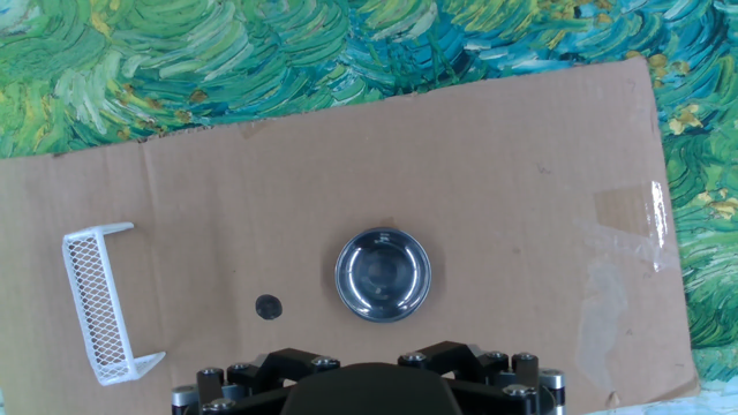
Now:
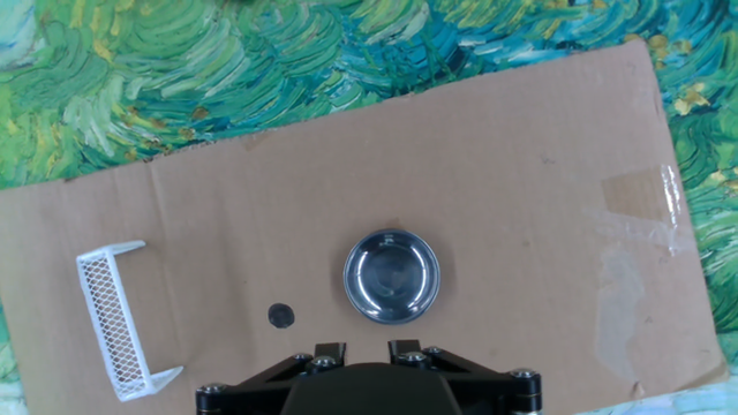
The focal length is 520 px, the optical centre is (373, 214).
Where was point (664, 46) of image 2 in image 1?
[663, 66]
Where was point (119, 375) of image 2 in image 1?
[101, 358]
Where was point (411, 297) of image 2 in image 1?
[401, 297]
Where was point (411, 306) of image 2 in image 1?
[400, 304]
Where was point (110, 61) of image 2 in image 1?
[107, 36]
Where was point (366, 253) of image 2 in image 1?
[359, 249]
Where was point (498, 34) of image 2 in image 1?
[504, 40]
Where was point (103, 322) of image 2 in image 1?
[88, 304]
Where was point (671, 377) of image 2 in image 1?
[646, 388]
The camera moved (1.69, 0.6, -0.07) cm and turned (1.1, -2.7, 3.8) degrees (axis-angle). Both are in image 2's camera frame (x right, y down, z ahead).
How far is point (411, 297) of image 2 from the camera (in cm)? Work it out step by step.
Match in image 1: (401, 297)
Lens distortion: small
Corrected for the turn = (401, 297) rotated by (-1.1, 2.7, -3.8) degrees = (432, 305)
Parallax in x = 432 - 411 = 21 px
Pixels from centre = 432 - 373 = 59 px
Depth = (focal length × move right - pixels from centre × move ahead) / parallax = (520 × 1.69 - 59 × (-0.07)) / 21 = (878.8 - (-4.13)) / 21 = 882.93 / 21 = 42.0 cm
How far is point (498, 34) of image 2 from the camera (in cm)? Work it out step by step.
Match in image 1: (504, 40)
Lens distortion: small
Corrected for the turn = (504, 40) rotated by (-1.1, 2.7, -3.8) degrees = (518, 40)
Parallax in x = 518 - 498 = 20 px
Pixels from centre = 518 - 373 = 145 px
Depth = (focal length × move right - pixels from centre × move ahead) / parallax = (520 × 1.69 - 145 × (-0.07)) / 20 = (878.8 - (-10.15)) / 20 = 888.95 / 20 = 44.4 cm
